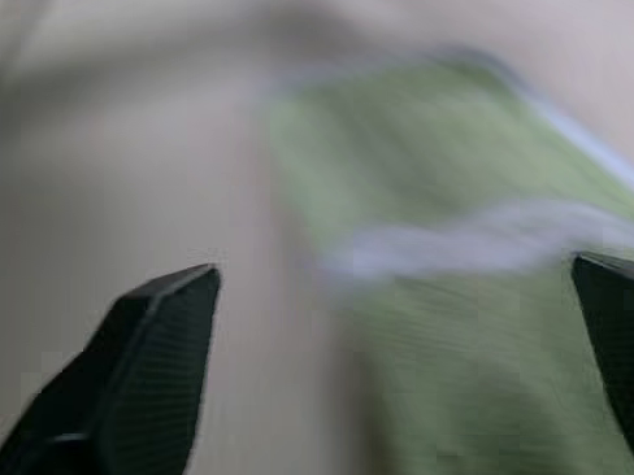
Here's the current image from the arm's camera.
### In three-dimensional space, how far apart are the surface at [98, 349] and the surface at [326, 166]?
approx 14.3 centimetres

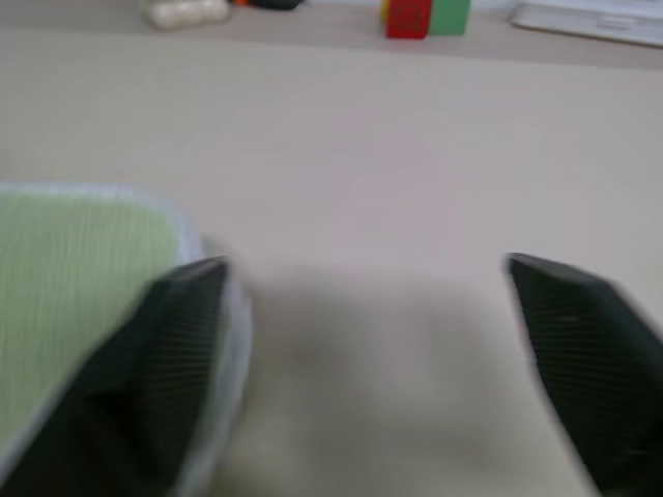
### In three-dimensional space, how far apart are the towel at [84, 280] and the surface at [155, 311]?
approx 5.6 centimetres

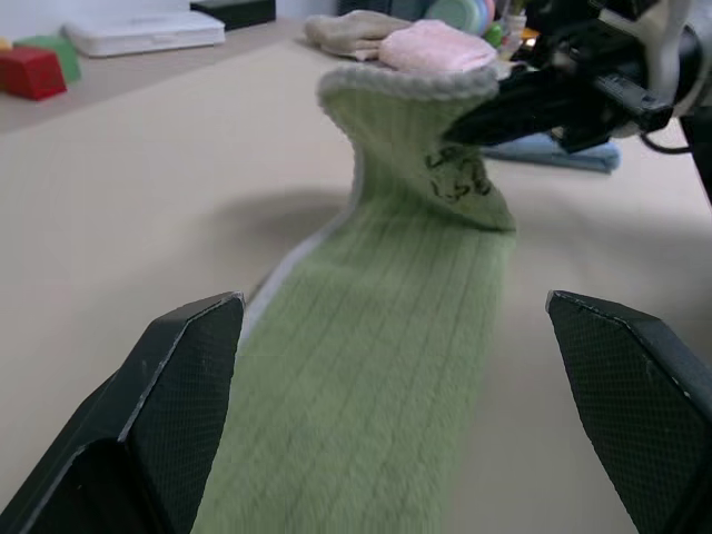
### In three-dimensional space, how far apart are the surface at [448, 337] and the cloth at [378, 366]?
approx 4.3 centimetres

